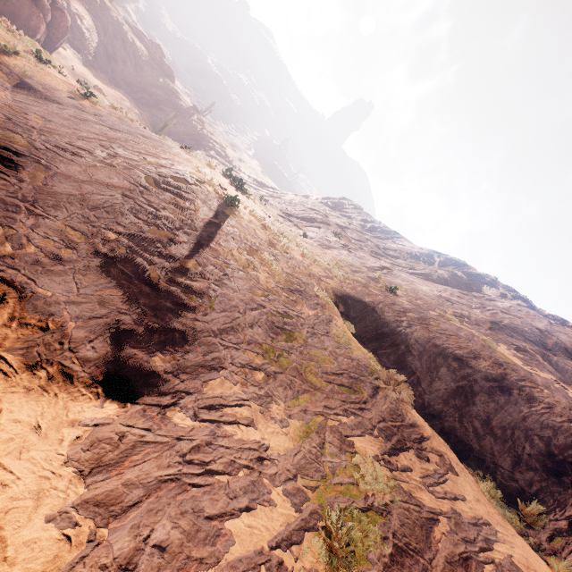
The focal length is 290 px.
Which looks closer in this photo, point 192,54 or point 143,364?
point 143,364

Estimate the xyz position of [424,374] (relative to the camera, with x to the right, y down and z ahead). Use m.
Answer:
(5.00, 3.22, 10.36)

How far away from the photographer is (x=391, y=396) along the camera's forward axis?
24.2 feet

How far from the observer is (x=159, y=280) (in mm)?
6160

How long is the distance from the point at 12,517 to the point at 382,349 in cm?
1009

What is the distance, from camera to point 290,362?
6918 millimetres

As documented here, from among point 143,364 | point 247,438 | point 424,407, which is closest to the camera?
point 247,438

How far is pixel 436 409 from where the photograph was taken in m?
9.68

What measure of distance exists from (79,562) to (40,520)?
0.62 metres

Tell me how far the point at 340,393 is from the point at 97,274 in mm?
5885

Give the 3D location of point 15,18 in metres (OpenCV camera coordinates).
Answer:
(-20.25, -20.05, 21.42)

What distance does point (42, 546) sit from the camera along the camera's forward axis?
2.75m

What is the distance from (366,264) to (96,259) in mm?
19692

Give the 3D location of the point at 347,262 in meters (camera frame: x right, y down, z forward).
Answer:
(3.73, -1.44, 17.44)

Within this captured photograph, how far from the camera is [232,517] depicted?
11.6 feet

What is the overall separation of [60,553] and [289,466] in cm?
288

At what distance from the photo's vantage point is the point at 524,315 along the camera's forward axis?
962 inches

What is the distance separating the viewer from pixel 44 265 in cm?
486

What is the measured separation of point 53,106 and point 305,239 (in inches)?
484

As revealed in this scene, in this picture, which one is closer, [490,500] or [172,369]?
[172,369]

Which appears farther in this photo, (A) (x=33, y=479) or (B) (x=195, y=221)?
(B) (x=195, y=221)

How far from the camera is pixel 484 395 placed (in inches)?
392

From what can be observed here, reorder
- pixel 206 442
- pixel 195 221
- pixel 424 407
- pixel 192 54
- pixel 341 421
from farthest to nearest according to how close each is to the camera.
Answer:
pixel 192 54
pixel 424 407
pixel 195 221
pixel 341 421
pixel 206 442
